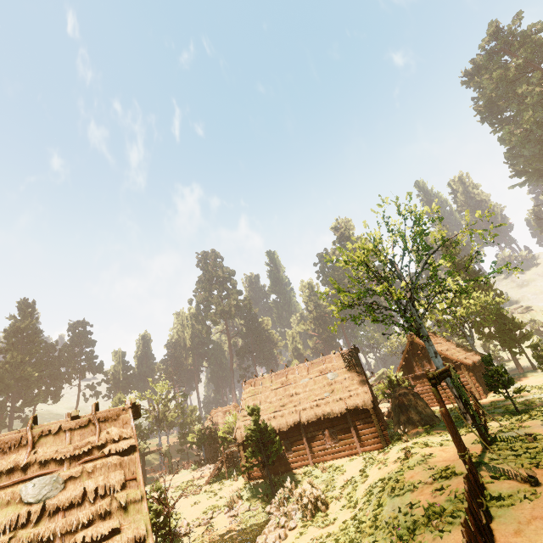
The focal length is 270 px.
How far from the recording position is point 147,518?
811 centimetres

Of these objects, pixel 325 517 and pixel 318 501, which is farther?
pixel 318 501

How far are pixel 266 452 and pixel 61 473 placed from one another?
15564mm

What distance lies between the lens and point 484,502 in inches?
306

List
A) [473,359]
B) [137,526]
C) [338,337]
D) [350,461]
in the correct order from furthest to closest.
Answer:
1. [338,337]
2. [473,359]
3. [350,461]
4. [137,526]

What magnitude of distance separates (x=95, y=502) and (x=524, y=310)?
107 meters

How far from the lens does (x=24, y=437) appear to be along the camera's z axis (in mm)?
9758

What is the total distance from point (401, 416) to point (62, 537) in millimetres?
21457

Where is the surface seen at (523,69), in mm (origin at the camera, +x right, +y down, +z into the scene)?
(54648, -43627, 58781)

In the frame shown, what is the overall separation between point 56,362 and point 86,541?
69.5 m

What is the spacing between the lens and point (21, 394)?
5397cm

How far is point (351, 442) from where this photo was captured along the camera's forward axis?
70.0 ft

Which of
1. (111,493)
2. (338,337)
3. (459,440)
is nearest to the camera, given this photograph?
(111,493)

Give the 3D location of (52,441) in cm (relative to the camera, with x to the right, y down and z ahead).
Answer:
(-804, 624, 995)

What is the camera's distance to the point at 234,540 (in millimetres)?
16484

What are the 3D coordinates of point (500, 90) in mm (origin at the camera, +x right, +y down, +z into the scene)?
(54374, -43075, 64562)

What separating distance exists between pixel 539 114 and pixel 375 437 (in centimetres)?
6652

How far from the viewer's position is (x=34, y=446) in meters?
9.67

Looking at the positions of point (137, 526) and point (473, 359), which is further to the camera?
point (473, 359)

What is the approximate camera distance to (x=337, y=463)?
20.4m

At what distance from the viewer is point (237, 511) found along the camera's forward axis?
19328 millimetres

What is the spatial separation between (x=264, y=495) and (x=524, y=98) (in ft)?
282

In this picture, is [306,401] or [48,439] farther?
[306,401]
